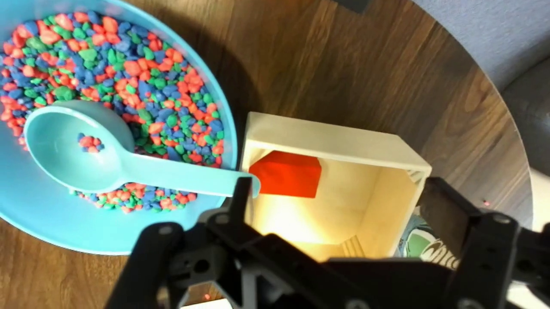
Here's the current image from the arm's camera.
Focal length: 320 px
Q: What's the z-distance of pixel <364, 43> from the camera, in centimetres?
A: Pixel <364, 43> sits about 23.9 centimetres away.
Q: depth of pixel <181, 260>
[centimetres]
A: The depth is 10.4 centimetres.
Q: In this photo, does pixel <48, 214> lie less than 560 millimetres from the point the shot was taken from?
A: Yes.
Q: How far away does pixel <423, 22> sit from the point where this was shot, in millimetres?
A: That's 235 millimetres.
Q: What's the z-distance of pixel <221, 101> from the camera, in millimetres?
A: 187 millimetres, roughly.
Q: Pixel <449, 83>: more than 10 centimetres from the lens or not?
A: Yes.
